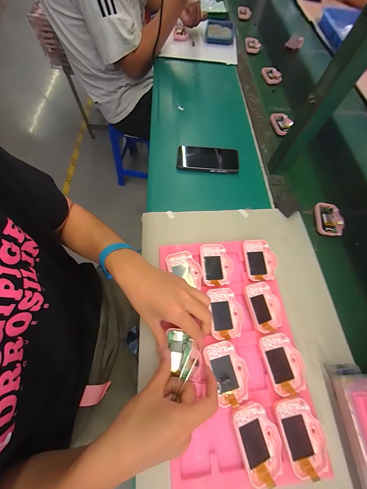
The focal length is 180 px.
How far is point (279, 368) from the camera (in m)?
0.299
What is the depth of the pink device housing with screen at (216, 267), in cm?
36.9
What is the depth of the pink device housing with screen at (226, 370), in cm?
29.8
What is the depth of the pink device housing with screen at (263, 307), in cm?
34.2
